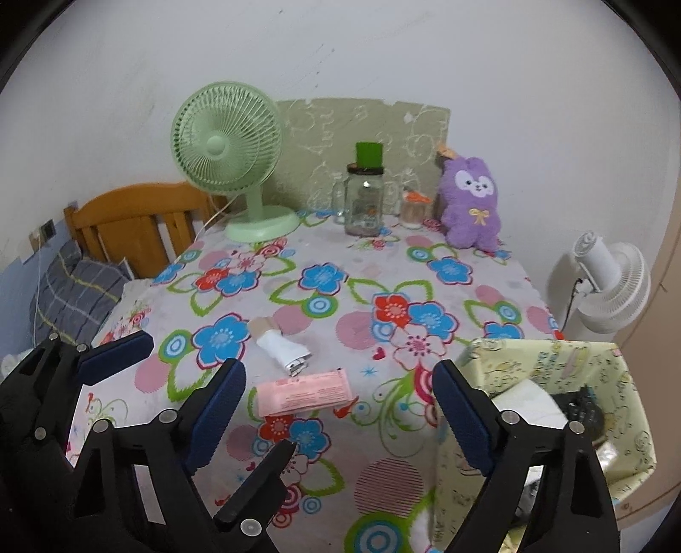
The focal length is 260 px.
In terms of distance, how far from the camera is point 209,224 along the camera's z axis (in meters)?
0.634

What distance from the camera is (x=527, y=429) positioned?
5.8 cm

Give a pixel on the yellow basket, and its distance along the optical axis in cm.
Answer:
[549,366], 17.1 cm

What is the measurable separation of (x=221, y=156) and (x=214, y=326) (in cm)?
27.5

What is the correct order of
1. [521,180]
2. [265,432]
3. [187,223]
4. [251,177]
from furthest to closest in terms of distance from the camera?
[187,223] > [521,180] > [251,177] > [265,432]

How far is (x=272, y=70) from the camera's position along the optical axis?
0.431 m

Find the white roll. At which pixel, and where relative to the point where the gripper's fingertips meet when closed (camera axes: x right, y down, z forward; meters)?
(283,351), offset (-0.059, 0.027, 0.139)

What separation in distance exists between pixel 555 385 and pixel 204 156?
575 mm

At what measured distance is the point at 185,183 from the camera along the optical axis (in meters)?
0.591

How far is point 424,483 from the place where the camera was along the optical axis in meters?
0.171

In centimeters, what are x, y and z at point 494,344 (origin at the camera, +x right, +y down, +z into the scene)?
(11.6, 4.0, 16.8)

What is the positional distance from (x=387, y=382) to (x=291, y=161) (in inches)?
21.41

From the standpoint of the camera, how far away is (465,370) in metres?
0.166

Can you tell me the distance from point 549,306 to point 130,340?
3.465 feet

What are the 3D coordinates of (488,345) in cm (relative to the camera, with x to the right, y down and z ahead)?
(11.1, 4.0, 16.9)

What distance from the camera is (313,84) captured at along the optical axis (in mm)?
453

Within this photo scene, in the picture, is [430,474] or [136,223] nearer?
[430,474]

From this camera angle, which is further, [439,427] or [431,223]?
[431,223]

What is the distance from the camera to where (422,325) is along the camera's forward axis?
323mm
